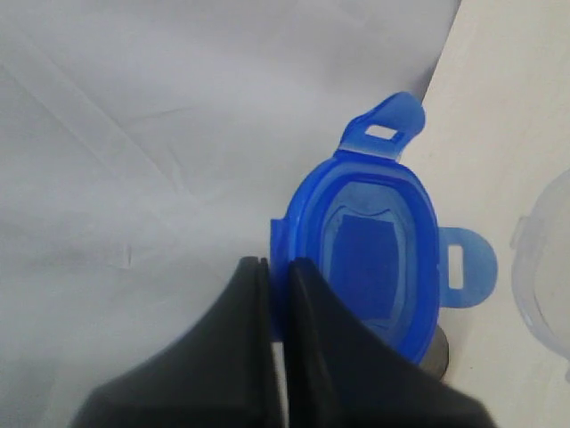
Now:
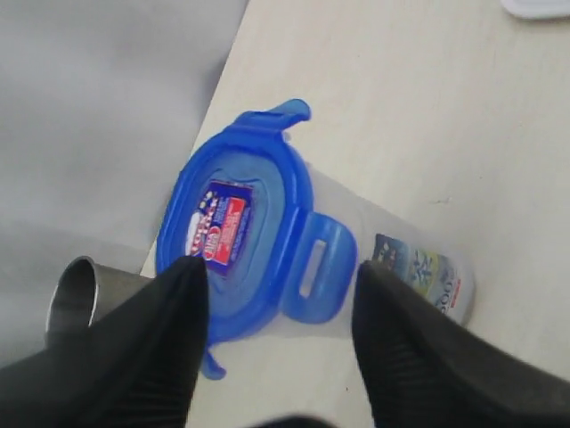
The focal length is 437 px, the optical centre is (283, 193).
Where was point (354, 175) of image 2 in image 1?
out of view
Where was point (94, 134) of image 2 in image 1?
[301, 159]
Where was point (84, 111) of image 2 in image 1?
[292, 138]
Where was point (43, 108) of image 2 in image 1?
[259, 139]
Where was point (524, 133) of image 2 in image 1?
out of view
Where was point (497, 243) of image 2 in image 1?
out of view
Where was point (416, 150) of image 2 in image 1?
out of view
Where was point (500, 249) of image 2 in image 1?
out of view
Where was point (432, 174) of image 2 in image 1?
out of view
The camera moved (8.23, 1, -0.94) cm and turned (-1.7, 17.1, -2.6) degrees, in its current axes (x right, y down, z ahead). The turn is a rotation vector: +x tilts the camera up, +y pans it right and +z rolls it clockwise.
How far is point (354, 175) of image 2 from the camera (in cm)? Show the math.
Same point in image 1: out of view, so can't triangulate
Estimated depth ≈ 36.5 cm
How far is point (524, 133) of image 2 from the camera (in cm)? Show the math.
Same point in image 1: out of view, so can't triangulate
Estimated depth ≈ 27.8 cm
